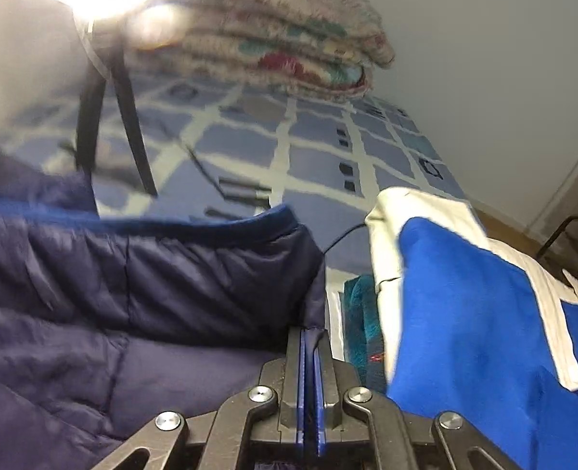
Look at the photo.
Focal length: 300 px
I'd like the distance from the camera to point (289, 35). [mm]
647
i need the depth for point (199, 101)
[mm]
539
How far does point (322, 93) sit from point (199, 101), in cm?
37.2
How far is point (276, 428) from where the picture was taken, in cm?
6.5
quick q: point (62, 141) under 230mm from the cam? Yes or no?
no
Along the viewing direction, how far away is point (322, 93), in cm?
75.9
